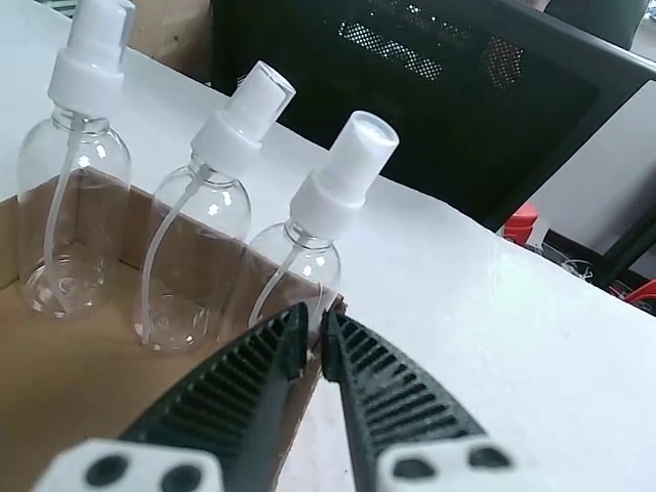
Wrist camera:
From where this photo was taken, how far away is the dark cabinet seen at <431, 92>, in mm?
533 mm
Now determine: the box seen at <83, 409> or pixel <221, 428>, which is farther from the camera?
the box seen at <83, 409>
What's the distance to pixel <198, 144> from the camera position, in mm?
190 mm
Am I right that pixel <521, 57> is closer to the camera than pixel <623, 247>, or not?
yes
